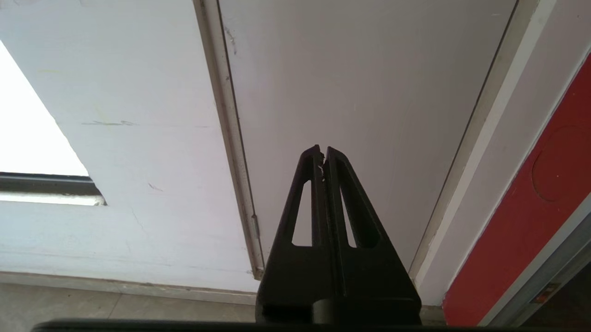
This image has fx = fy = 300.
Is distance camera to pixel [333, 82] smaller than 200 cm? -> Yes
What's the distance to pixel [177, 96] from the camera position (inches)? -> Approximately 25.7 in.
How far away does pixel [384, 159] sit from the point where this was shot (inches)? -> Somewhere near 28.5 in.
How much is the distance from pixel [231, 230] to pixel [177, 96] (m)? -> It's about 0.415 m.
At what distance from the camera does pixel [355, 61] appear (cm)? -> 59.5 cm, roughly.
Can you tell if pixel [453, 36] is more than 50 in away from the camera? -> No
